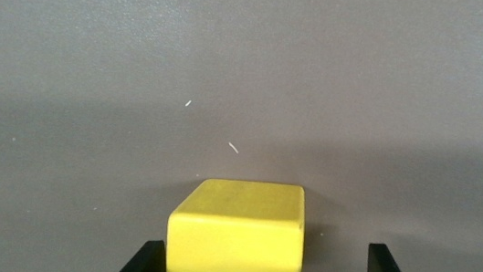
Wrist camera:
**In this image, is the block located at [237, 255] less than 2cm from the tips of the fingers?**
No.

